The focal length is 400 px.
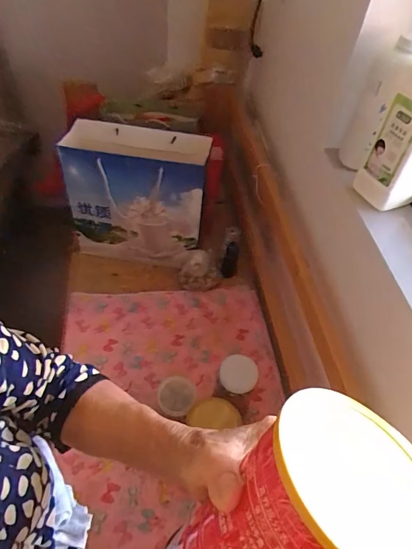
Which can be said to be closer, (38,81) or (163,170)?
(163,170)

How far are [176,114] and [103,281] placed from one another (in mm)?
536

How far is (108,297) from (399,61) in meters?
0.787

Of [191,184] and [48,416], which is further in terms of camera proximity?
[191,184]

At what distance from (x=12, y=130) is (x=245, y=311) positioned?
0.893 metres

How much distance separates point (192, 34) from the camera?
4.016 feet

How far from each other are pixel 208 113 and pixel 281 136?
66.3cm

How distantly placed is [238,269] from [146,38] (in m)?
0.862

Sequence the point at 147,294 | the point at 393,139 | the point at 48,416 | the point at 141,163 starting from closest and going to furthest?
the point at 48,416
the point at 393,139
the point at 141,163
the point at 147,294

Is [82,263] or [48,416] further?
[82,263]

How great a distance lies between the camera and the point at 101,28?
1.347 meters

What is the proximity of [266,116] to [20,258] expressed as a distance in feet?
3.734

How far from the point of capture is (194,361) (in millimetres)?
933

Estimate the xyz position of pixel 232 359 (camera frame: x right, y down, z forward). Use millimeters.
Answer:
(49, 161, 742)

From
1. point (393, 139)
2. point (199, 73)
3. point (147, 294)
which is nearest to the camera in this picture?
point (393, 139)

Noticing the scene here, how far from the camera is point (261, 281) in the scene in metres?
1.034

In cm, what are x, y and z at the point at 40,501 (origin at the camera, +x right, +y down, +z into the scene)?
(-13.9, 19.1, 33.2)

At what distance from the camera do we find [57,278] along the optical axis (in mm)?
1147

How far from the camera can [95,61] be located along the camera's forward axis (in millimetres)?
1475

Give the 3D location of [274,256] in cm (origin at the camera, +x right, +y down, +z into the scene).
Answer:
(17.6, -4.6, 101.3)

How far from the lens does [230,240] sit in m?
1.083

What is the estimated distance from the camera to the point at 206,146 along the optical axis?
94.1 cm

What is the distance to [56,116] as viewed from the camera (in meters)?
1.231
